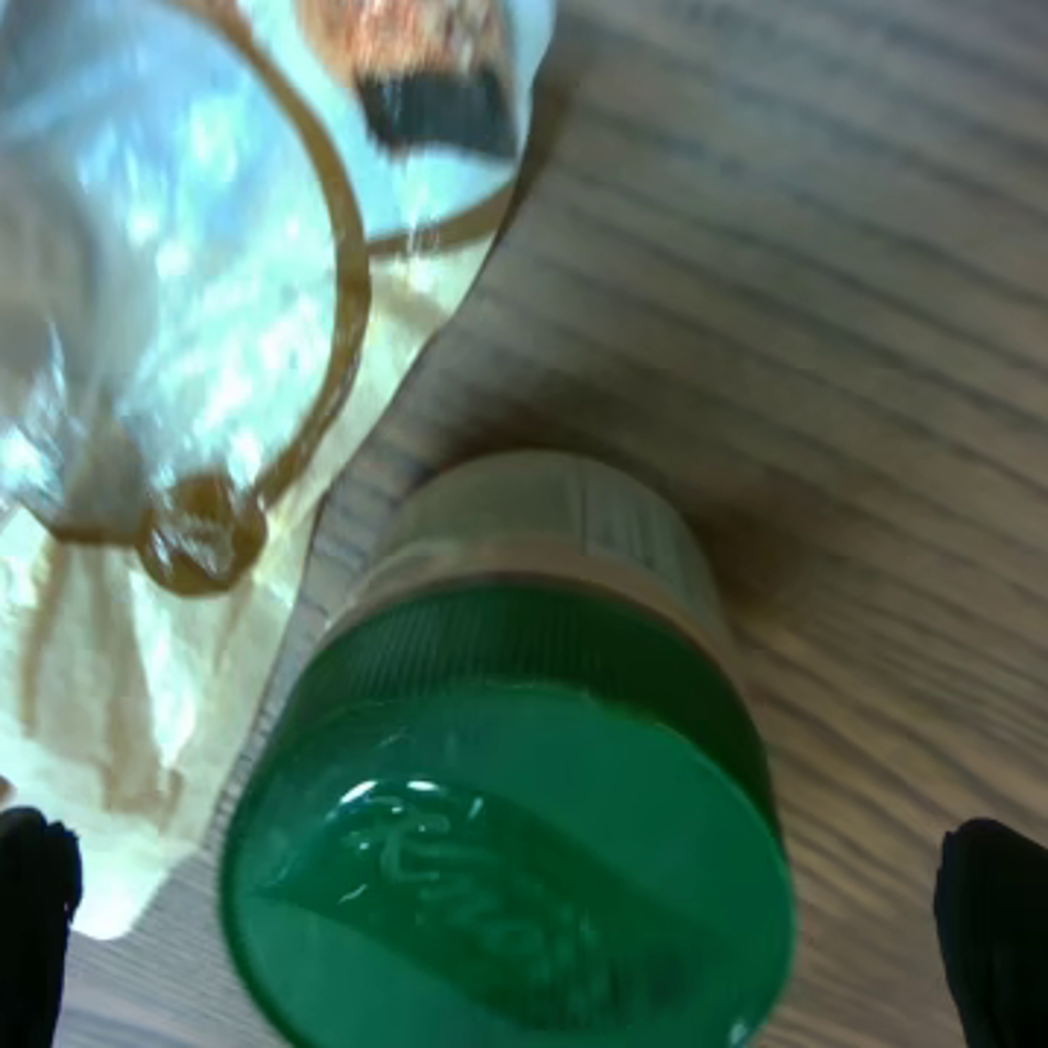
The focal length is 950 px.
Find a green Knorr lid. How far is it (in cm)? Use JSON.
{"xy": [510, 885], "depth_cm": 9.8}
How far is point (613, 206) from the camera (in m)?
0.160
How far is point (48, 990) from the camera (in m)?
0.092
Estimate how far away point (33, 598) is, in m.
0.158
